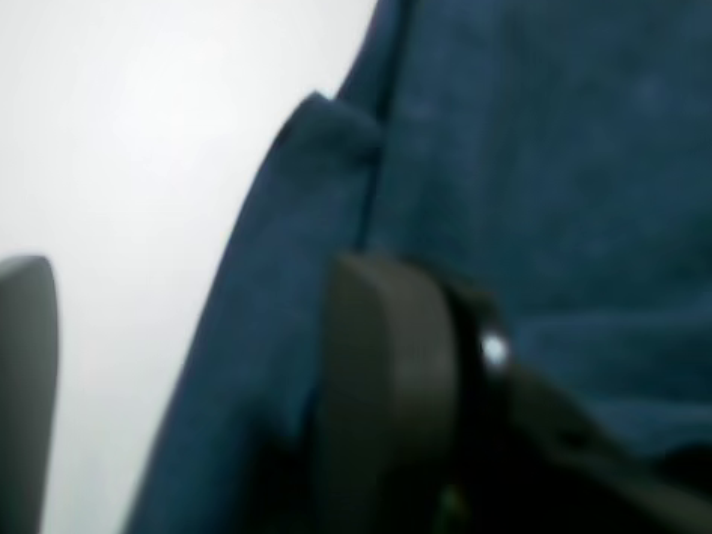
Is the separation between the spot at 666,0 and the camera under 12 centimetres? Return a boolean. False
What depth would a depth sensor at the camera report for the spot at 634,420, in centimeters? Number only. 16.2
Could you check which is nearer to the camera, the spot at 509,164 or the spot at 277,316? spot at 277,316
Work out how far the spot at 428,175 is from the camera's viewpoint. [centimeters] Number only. 16.0
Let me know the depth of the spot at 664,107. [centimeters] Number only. 18.1
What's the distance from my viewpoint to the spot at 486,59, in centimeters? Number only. 17.0
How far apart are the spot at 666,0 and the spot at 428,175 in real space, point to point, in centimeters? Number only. 6.5
